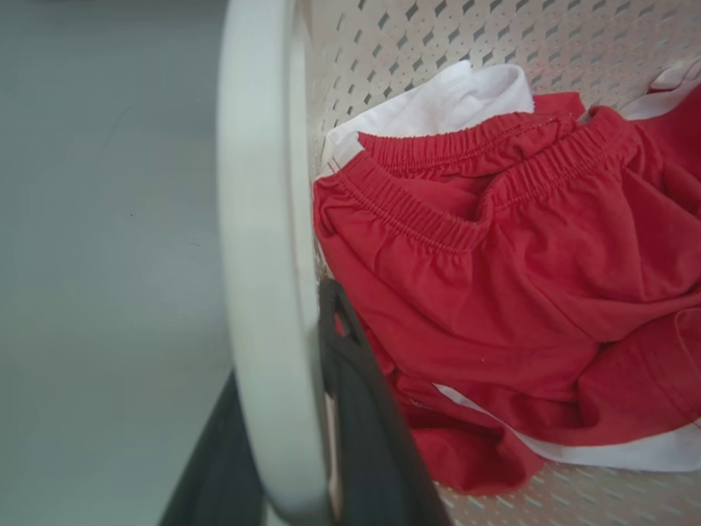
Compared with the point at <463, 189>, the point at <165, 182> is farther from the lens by thirty-one millimetres.
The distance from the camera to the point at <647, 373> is one hundred eighty-three millimetres.
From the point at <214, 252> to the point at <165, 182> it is fifty-five millimetres.
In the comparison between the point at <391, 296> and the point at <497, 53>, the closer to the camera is the point at <391, 296>.
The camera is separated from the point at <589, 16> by one hundred seventy-eight millimetres.
